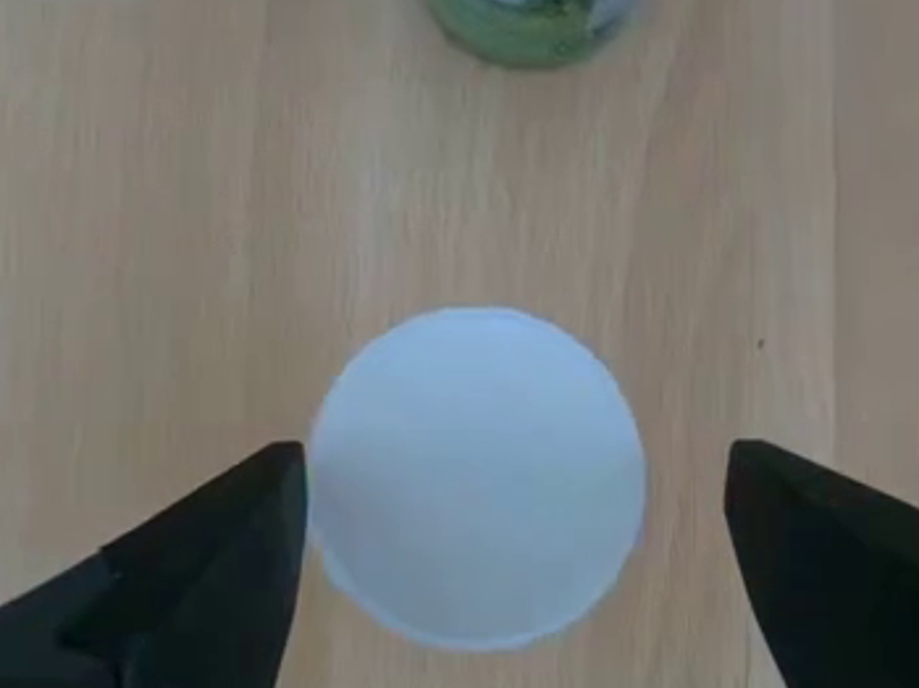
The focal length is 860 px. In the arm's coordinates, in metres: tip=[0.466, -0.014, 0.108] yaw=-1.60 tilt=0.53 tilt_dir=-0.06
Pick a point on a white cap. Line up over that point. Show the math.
White cap: at (476, 442)
Spot straight below the gripper: (526, 492)
Error right in the picture: about -0.007 m
Error up in the picture: about 0.007 m
Picture right, in the arm's axes = (cos(yaw), sin(yaw)) = (cos(-1.60), sin(-1.60)) = (-0.029, -1.000)
Picture up, in the arm's axes = (-sin(yaw), cos(yaw)) = (1.000, -0.029)
Move = error right * picture right + error up * picture up = -0.007 * (-0.029, -1.000) + 0.007 * (1.000, -0.029) = (0.007, 0.007) m
Goal = tip + move = (0.466, -0.014) + (0.007, 0.007) = (0.473, -0.007) m
Length of the move = sqrt(0.007^2 + 0.007^2) = 0.010 m
Already lined up (within 0.02 m)? 0.010 < 0.02, so yes
